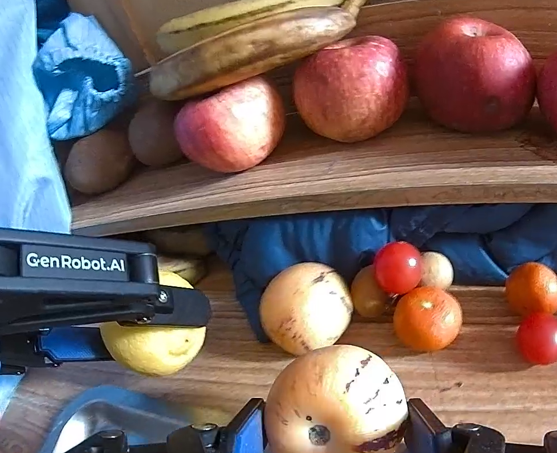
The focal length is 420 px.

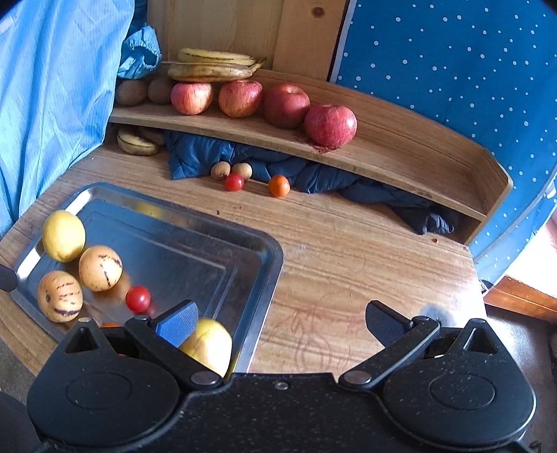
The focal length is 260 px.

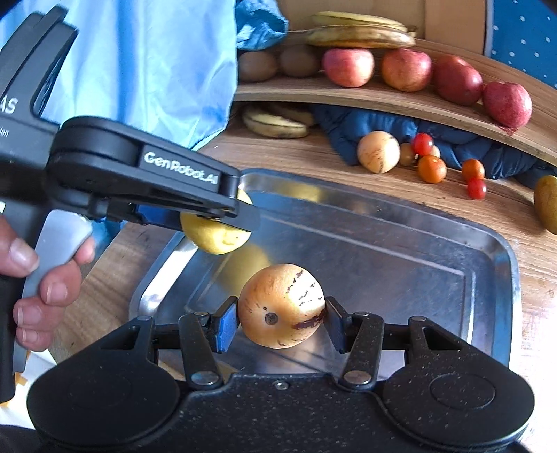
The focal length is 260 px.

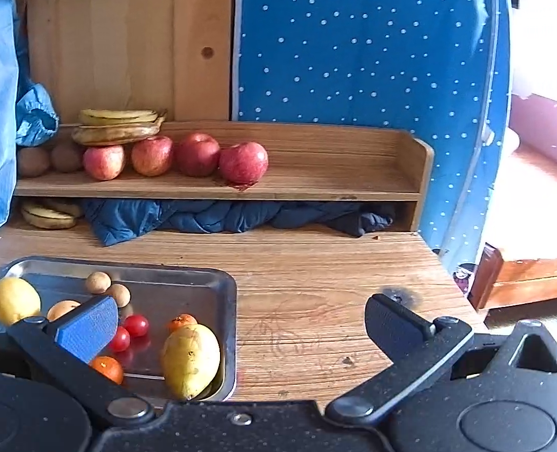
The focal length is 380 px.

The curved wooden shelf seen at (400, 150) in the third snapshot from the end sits 37.7 centimeters from the camera.
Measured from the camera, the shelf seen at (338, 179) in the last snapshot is 59.2 centimeters away.
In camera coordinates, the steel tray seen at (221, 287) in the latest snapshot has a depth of 44.4 centimeters.
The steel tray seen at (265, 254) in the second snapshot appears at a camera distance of 27.9 centimeters.
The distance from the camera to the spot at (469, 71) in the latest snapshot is 53.9 centimeters.
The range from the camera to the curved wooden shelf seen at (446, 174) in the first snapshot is 19.5 centimeters.
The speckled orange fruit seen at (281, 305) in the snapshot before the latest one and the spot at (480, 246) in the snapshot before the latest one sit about 19.6 centimeters from each other.
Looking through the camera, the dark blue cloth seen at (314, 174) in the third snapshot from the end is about 35.5 centimeters away.
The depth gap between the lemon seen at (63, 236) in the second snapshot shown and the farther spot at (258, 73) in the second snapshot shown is 14.5 centimeters.
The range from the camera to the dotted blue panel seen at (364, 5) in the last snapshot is 50.8 centimeters.
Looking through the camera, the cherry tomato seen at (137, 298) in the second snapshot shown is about 20.8 centimeters away.
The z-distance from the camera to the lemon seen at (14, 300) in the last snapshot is 32.1 centimeters.
